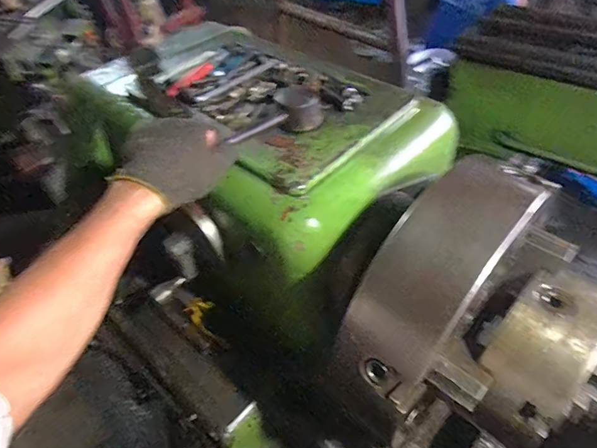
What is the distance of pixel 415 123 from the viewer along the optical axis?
637 mm

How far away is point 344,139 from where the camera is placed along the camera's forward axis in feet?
1.868

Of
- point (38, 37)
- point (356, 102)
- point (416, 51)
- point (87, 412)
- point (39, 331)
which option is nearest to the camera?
point (39, 331)

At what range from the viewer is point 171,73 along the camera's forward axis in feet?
2.428

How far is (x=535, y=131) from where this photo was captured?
1.548 meters

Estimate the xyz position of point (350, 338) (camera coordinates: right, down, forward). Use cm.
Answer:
(5.7, 12.6, 45.0)

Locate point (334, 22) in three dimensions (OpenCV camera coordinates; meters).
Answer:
(0.222, -1.254, 2.566)

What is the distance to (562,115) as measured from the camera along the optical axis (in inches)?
58.23

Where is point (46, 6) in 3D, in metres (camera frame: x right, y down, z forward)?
(-1.126, -0.971, 1.859)

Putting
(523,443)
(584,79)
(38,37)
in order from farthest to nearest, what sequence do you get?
1. (38,37)
2. (584,79)
3. (523,443)

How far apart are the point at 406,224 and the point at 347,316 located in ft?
0.391

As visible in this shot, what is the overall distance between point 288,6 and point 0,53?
58.00 inches

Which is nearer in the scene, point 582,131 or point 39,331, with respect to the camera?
point 39,331

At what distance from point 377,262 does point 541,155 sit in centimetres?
145.6

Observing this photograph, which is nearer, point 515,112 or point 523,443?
point 523,443

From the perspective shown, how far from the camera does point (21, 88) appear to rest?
76.53 inches

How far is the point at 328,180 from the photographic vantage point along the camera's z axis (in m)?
0.536

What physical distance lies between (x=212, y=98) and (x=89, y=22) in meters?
1.866

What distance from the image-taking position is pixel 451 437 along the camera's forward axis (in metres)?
0.927

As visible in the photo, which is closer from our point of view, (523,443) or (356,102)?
(356,102)

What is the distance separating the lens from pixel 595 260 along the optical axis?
5.108 ft

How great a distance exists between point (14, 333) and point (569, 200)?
176.6cm

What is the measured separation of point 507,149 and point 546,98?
0.222 m
